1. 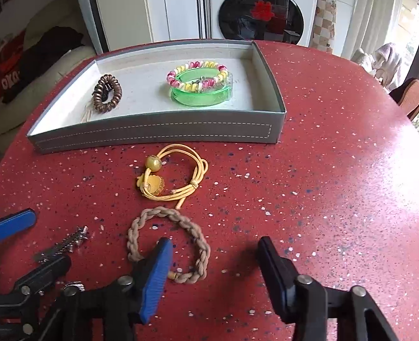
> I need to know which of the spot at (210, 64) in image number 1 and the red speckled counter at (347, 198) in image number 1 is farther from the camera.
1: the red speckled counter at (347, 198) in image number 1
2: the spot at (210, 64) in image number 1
2
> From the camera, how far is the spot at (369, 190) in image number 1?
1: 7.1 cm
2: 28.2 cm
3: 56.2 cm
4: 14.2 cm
4
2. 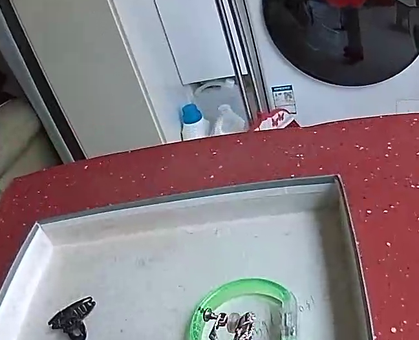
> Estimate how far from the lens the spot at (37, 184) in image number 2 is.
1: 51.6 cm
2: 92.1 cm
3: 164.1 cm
1
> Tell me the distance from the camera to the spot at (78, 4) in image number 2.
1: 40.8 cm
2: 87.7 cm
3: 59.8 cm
2
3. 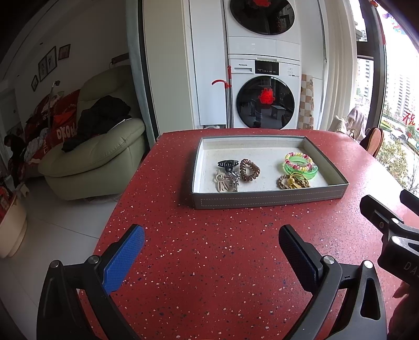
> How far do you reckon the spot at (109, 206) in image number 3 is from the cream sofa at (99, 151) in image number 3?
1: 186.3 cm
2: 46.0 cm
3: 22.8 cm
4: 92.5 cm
2
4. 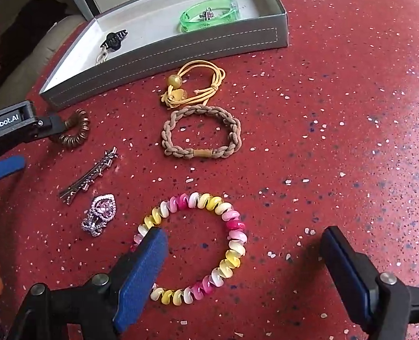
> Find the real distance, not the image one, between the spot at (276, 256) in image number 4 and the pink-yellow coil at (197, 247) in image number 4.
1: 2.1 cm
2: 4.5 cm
2
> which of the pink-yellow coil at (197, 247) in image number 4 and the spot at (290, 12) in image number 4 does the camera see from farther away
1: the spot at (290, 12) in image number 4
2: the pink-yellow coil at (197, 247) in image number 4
1
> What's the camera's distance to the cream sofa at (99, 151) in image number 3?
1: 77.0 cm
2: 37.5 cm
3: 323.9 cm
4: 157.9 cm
1
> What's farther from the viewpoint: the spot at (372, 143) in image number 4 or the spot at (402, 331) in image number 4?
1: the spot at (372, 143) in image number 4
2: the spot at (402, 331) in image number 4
1
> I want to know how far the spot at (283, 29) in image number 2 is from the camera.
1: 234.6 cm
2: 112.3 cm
2
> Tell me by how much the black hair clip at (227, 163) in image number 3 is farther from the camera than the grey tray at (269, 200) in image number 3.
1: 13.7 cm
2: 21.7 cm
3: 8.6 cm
3
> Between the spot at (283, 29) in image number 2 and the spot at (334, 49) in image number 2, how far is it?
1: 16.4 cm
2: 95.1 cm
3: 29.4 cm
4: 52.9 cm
1
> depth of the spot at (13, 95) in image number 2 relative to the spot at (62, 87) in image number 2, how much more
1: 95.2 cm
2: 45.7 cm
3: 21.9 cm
3
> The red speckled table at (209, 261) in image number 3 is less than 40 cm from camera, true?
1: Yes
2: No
1
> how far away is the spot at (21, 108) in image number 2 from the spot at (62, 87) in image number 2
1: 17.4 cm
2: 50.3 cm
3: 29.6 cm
1
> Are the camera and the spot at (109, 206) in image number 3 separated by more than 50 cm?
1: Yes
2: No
1
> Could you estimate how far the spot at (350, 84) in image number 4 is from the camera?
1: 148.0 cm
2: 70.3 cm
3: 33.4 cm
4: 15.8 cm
4
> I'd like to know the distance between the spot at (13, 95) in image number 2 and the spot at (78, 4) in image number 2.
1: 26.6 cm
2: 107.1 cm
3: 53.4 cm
3
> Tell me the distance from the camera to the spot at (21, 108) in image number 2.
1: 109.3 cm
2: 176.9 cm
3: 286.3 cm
1
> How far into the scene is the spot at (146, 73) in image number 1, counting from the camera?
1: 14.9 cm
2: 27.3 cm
2
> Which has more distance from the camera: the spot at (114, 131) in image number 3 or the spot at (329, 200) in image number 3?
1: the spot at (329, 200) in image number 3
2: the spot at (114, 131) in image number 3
2
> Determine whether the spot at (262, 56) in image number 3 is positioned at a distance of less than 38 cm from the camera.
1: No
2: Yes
1
